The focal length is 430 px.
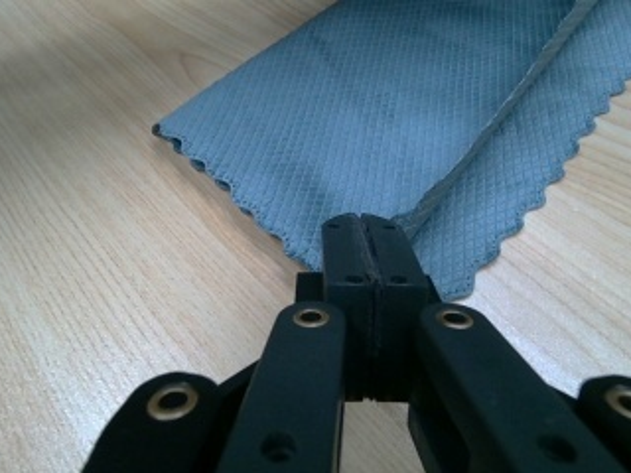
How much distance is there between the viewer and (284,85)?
6.94 inches

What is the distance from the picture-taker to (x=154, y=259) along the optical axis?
13.7 centimetres

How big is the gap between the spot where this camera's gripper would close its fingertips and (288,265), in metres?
0.024

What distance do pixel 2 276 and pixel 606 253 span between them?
7.35 inches

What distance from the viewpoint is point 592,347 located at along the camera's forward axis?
4.30 inches

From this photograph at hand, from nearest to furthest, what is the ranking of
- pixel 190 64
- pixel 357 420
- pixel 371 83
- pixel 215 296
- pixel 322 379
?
pixel 322 379, pixel 357 420, pixel 215 296, pixel 371 83, pixel 190 64

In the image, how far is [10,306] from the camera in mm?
132

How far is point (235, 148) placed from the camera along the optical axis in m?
0.157

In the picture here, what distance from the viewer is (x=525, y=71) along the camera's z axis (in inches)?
6.58

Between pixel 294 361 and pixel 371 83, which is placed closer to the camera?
pixel 294 361

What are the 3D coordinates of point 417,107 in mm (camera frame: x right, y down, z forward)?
(39, -49, 163)

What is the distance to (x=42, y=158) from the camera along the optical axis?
168 mm

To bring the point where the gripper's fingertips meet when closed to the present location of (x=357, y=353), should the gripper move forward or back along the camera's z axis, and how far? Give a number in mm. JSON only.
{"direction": "back", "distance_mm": 32}

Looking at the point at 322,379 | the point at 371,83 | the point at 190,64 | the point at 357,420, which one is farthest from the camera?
the point at 190,64

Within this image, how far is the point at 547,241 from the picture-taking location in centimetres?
12.7

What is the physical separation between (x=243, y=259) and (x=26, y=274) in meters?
0.071

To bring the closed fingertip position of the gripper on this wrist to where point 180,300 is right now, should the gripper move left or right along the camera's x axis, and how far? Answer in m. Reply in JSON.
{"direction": "left", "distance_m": 0.051}

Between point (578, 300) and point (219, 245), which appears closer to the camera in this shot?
point (578, 300)

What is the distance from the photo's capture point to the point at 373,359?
0.080 meters

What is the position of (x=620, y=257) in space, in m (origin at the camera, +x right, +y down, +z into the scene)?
(0.089, 0.006, 0.122)

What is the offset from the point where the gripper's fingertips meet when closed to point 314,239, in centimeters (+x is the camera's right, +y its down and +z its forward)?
(-1.1, -0.8, 1.0)

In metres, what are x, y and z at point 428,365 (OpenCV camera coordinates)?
(0.018, 0.021, 0.068)

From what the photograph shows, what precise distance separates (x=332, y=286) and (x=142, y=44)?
7.28 inches

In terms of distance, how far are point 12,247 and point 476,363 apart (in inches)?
5.95

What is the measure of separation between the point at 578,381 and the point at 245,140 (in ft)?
0.422

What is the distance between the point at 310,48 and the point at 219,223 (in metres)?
0.095

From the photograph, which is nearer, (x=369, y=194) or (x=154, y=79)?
(x=369, y=194)
